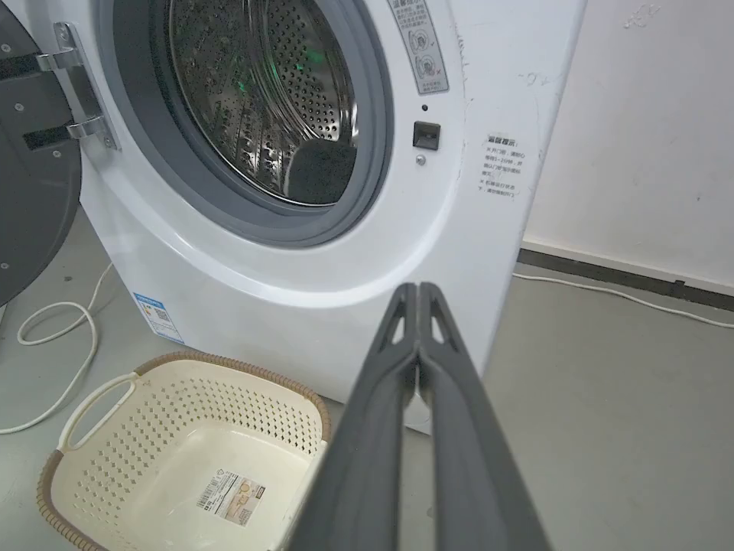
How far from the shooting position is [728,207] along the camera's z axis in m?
0.648

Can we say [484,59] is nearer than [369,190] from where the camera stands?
Yes

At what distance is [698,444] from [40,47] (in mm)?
1062

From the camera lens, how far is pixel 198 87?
509mm

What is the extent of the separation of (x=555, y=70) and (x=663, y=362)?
2.339 ft

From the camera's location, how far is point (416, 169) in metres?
0.337

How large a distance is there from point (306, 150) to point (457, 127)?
13.96 inches

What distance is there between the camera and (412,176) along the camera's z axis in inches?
13.48

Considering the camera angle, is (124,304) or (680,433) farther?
(124,304)

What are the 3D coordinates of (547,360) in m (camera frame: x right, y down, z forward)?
(0.356, 0.167, 0.703)

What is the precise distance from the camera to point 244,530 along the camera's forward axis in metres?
0.517

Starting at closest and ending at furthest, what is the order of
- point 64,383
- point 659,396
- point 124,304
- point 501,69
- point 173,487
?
1. point 501,69
2. point 173,487
3. point 659,396
4. point 64,383
5. point 124,304

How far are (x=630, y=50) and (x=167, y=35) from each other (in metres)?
0.710

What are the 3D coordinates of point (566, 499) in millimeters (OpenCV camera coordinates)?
(293, 332, 517)

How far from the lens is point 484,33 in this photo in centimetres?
23.6

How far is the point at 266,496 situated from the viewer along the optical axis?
21.60 inches

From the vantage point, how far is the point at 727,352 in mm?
676

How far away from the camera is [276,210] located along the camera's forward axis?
0.529m

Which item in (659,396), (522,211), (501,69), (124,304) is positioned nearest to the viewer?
(501,69)

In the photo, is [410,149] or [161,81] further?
[161,81]

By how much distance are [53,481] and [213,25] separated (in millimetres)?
563

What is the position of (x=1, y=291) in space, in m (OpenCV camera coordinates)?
(-0.451, 0.020, 0.492)

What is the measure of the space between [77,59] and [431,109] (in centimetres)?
40.7
